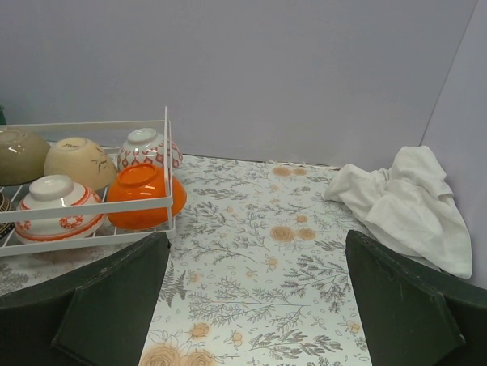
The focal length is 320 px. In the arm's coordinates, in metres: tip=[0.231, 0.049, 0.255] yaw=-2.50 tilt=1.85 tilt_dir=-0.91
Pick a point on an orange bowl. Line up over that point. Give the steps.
Orange bowl: at (141, 181)
Going straight down, the gripper lands: below the picture
Offset right in the picture ≈ -0.153 m
Offset up in the picture ≈ 0.253 m
Picture right, in the arm's axes = (cos(yaw), sin(yaw)) = (cos(-2.50), sin(-2.50)) = (-0.801, -0.598)
Picture up, in the arm's axes = (-sin(yaw), cos(yaw)) = (0.598, -0.801)
Move = offset right × picture right + offset up × picture up = -0.153 × (-0.801, -0.598) + 0.253 × (0.598, -0.801) = (0.274, -0.111) m
Goal = tip + move = (0.231, 0.049) + (0.274, -0.111) = (0.505, -0.062) m
Length of the move = √(0.274² + (-0.111)²) = 0.296 m
Lined up before moving (within 0.02 m)? 0.296 ≥ 0.02, so no
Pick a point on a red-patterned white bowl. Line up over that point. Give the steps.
Red-patterned white bowl: at (142, 147)
Going straight down, the gripper lands: below the picture
Offset right in the picture ≈ -0.187 m
Offset up in the picture ≈ 0.368 m
Picture right, in the arm's axes = (cos(yaw), sin(yaw)) = (cos(-2.50), sin(-2.50)) = (-0.801, -0.598)
Picture up, in the arm's axes = (-sin(yaw), cos(yaw)) = (0.598, -0.801)
Move = offset right × picture right + offset up × picture up = -0.187 × (-0.801, -0.598) + 0.368 × (0.598, -0.801) = (0.370, -0.183) m
Goal = tip + move = (0.231, 0.049) + (0.370, -0.183) = (0.601, -0.134) m
Length of the move = √(0.370² + (-0.183)²) = 0.413 m
Lined up before moving (within 0.02 m)? 0.413 ≥ 0.02, so no
